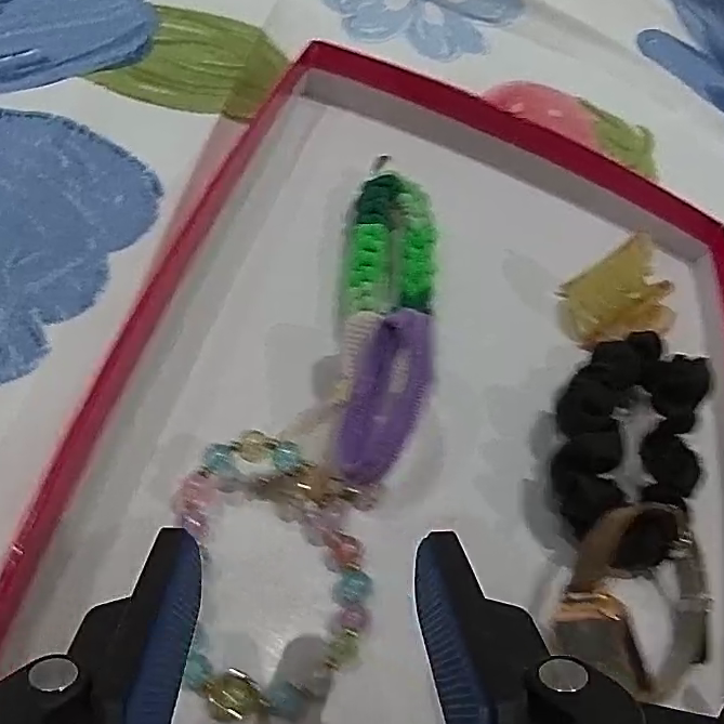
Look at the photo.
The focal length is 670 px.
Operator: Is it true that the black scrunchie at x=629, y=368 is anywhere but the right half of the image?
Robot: no
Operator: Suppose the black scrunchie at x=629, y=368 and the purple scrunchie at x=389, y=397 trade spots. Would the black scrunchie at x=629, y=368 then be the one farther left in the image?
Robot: yes
